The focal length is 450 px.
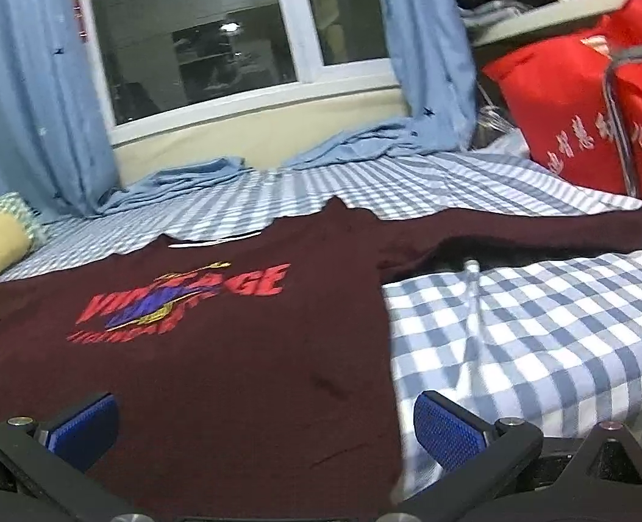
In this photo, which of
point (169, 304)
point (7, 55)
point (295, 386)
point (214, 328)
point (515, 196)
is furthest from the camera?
point (7, 55)

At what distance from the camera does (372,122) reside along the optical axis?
1649 millimetres

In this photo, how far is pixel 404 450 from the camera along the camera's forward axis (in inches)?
9.70

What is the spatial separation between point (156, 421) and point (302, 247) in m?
0.380

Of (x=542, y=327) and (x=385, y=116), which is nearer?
(x=542, y=327)

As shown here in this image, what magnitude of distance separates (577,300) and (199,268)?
0.492 meters

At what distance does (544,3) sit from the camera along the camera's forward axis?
3.349ft

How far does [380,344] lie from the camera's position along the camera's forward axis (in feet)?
1.092

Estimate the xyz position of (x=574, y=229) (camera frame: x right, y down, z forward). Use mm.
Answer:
(309, -41, 491)

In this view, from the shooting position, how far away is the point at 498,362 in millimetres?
307

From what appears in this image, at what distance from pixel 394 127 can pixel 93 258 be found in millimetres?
1081

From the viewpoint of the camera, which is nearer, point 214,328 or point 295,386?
point 295,386

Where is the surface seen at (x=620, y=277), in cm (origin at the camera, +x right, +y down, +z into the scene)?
(30.2, 1.2, 38.3)

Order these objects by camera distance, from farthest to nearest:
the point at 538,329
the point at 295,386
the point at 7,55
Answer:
the point at 7,55
the point at 538,329
the point at 295,386

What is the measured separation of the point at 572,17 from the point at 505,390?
102.3 centimetres

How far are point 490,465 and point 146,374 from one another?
0.319m

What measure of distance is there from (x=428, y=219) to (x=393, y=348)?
0.278 metres

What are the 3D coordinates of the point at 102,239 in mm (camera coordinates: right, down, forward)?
(-552, -60, 1059)

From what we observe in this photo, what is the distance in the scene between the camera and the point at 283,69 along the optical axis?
1722 millimetres

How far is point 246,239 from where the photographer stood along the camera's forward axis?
73.8cm

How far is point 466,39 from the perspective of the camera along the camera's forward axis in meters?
1.314

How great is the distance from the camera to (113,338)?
43.3 cm

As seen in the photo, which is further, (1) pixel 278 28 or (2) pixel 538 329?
(1) pixel 278 28
